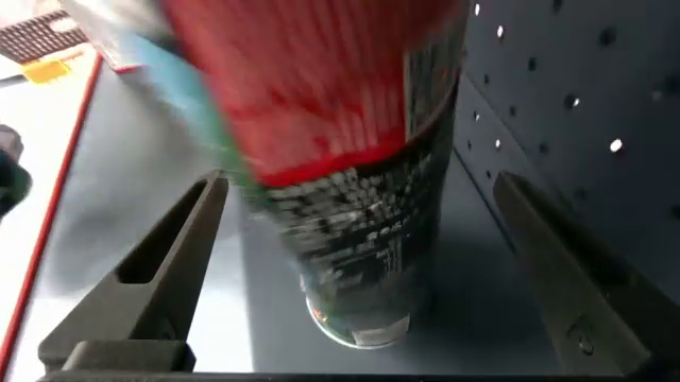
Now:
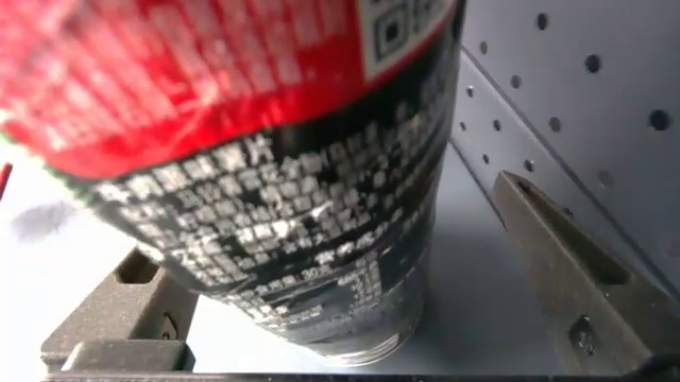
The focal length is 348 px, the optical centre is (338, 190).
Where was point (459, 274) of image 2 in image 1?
[461, 273]
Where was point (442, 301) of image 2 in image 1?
[445, 296]
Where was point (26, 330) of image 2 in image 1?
hidden
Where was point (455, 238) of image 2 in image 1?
[458, 242]
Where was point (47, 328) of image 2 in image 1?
hidden
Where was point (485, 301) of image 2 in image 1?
[482, 297]
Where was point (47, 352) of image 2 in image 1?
on the gripper
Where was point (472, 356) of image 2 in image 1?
[470, 342]
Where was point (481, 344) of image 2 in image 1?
[478, 332]
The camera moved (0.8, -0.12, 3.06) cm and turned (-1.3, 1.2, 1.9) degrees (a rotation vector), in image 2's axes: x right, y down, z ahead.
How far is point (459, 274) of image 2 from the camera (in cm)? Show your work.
Same point in image 1: (461, 273)
Lens distortion: small
Corrected for the turn = (461, 273) rotated by (1.3, -1.2, -1.9) degrees = (455, 260)
Disparity in y = 260 − 274 = -14 px
Pixels from centre = 260 − 190 = 70 px
Depth = (focal length × move down − pixels from centre × move ahead) ÷ disparity = (348 × (-0.12) − 70 × 3.06) ÷ (-14) = (-41.76 − 214.2) ÷ (-14) = -255.96 ÷ (-14) = 18.3 cm
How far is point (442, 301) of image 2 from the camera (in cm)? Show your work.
Same point in image 1: (445, 296)
Lens distortion: small
Corrected for the turn = (445, 296) rotated by (1.3, -1.2, -1.9) degrees = (440, 283)
Disparity in y = 283 − 301 = -18 px
Pixels from centre = 283 − 190 = 93 px
Depth = (focal length × move down − pixels from centre × move ahead) ÷ disparity = (348 × (-0.12) − 93 × 3.06) ÷ (-18) = (-41.76 − 284.58) ÷ (-18) = -326.34 ÷ (-18) = 18.1 cm
